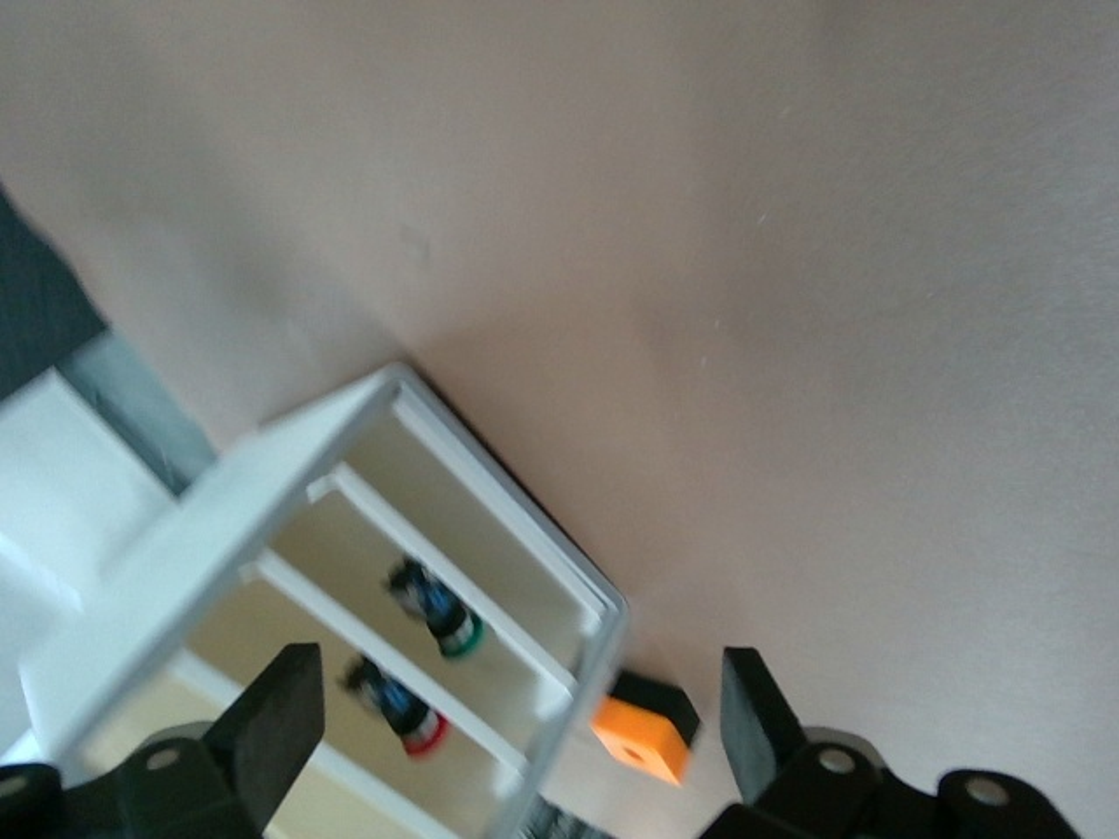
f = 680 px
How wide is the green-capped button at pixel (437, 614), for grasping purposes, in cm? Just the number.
3.1
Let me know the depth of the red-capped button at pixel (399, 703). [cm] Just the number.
45.2
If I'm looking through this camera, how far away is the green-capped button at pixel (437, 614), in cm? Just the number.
47.7
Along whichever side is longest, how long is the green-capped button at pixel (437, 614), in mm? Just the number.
85
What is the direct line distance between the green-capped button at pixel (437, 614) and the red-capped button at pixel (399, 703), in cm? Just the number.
6.3
